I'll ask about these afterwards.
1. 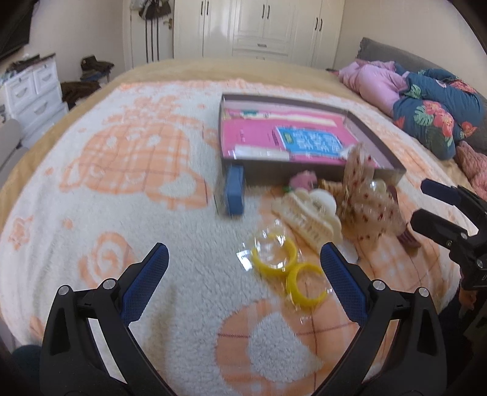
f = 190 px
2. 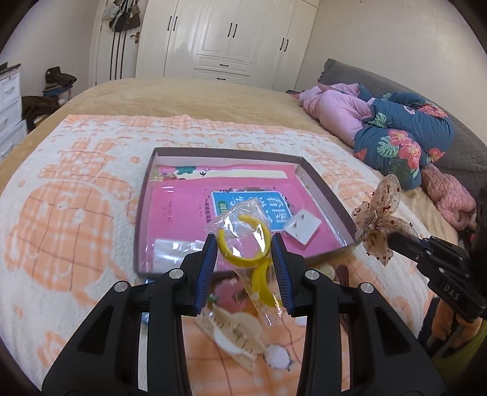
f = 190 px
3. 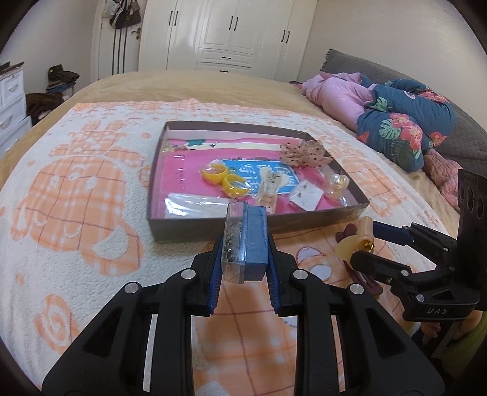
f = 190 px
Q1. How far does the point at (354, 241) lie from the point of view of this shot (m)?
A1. 0.136 m

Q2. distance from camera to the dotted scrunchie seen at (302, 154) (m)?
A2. 0.331 m

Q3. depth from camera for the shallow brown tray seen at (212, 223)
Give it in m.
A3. 0.172 m

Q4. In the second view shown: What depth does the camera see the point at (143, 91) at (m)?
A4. 0.752 m

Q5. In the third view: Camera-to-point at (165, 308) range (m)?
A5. 0.055 m

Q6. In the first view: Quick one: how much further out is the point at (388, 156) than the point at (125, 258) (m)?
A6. 0.132 m

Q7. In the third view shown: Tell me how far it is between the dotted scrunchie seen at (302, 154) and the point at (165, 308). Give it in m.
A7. 0.330 m

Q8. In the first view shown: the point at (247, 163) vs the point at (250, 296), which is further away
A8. the point at (247, 163)

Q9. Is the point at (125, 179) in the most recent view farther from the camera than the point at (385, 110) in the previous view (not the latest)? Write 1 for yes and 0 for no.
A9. 0

